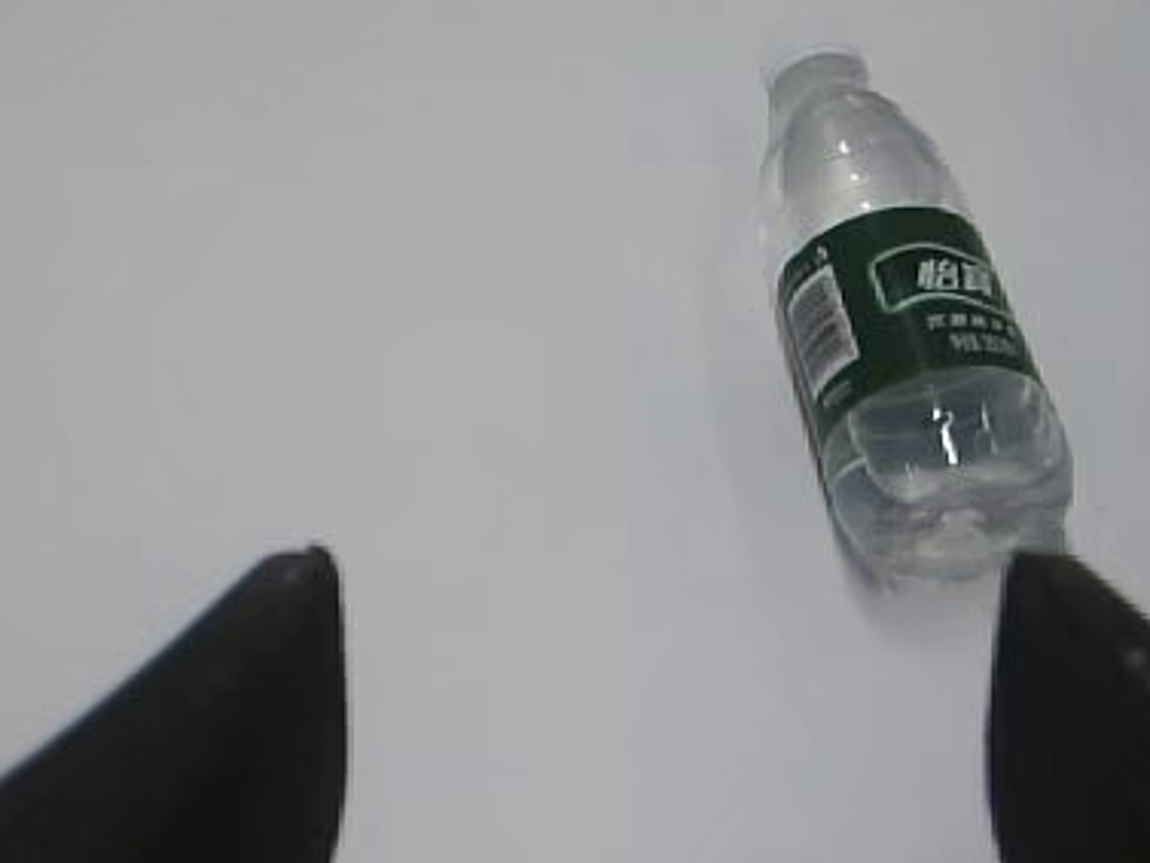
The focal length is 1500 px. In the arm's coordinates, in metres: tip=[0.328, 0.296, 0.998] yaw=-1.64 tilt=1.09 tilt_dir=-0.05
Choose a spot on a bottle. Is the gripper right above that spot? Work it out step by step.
Bottle: pixel (928, 416)
Spot straight below the gripper: below the picture
Error right in the picture ≈ 0.063 m
Error up in the picture ≈ 0.159 m
Picture right, in the arm's axes = (cos(yaw), sin(yaw)) = (cos(-1.64), sin(-1.64)) = (-0.069, -0.998)
Picture up, in the arm's axes = (-sin(yaw), cos(yaw)) = (0.998, -0.069)
Move = error right × picture right + error up × picture up = 0.063 × (-0.069, -0.998) + 0.159 × (0.998, -0.069) = (0.154, -0.074) m
Target = tip + move = (0.328, 0.296) + (0.154, -0.074) = (0.482, 0.222) m
Distance to move = √(0.154² + (-0.074)²) = 0.171 m
Lined up (within 0.02 m)? 0.171 ≥ 0.02, so no
